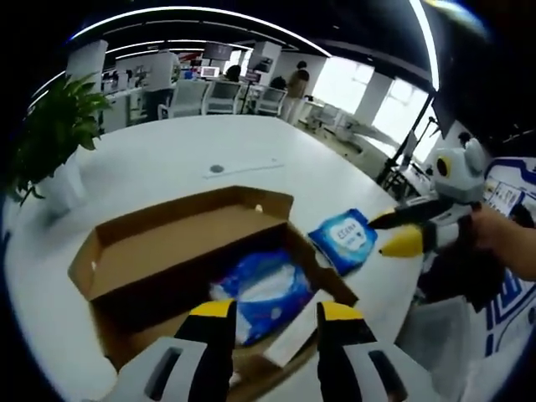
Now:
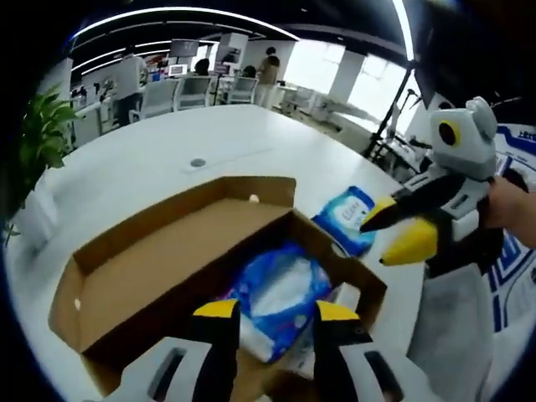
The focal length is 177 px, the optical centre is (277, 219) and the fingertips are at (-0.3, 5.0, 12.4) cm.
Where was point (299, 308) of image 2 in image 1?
[276, 302]
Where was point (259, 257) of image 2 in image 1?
[252, 256]
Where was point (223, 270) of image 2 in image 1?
[221, 261]
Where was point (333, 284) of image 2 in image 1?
[312, 289]
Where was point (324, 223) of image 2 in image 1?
[319, 238]
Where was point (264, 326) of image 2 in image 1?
[246, 312]
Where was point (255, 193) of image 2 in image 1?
[260, 204]
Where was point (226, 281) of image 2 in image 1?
[222, 270]
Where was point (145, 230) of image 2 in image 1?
[162, 220]
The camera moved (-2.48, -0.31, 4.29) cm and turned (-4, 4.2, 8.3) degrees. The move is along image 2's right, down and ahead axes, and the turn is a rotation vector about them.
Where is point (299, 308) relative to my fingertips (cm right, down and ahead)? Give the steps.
Match in image 1: (276, 302)
Lens distortion: small
With the camera's turn undone = (276, 302) rotated by (4, -4.2, -8.3) degrees = (274, 288)
Parallax in x = 274 − 299 = -25 px
Pixels from centre = 274 − 277 = -3 px
Depth = (focal length × move right − pixels from centre × move ahead) / parallax = (177 × (-2.48) − (-3) × 4.29) / (-25) = (-438.96 − (-12.87)) / (-25) = -426.09 / (-25) = 17.0 cm
Right of the camera ≈ 2.4 cm
Down from the camera ≈ 9.5 cm
From the fingertips = (right, down, depth) − fingertips = (2.4, 9.5, 17.0) − (-0.3, 5.0, 12.4) = (2.7, 4.5, 4.6) cm
Between the fingers? no
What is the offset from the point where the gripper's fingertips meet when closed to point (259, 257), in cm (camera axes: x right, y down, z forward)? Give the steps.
Match in image 1: (252, 256)
Lens distortion: small
With the camera's turn undone = (252, 256) rotated by (4, -4.2, -8.3) degrees = (244, 248)
Parallax in x = 244 − 259 = -15 px
Pixels from centre = 244 − 277 = -33 px
Depth = (focal length × move right − pixels from centre × move ahead) / parallax = (177 × (-2.48) − (-33) × 4.29) / (-15) = (-438.96 − (-141.57)) / (-15) = -297.39 / (-15) = 19.8 cm
Right of the camera = (x − centre x) × depth / focal length = (259 − 277) × 19.8 / 177 = -2.0 cm
Down from the camera = (y − centre y) × depth / focal length = (257 − 219) × 19.8 / 177 = 4.3 cm
From the fingertips = (right, down, depth) − fingertips = (-2.0, 4.3, 19.8) − (-0.3, 5.0, 12.4) = (-1.7, -0.7, 7.4) cm
Between the fingers? no
